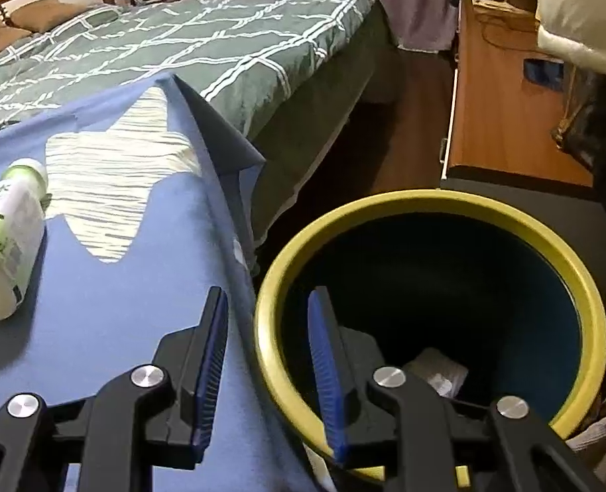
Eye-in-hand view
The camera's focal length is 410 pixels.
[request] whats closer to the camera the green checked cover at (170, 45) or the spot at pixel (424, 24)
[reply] The green checked cover at (170, 45).
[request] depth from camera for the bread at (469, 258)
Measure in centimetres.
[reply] Not found.
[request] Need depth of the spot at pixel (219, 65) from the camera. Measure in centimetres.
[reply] 96.6 centimeters.
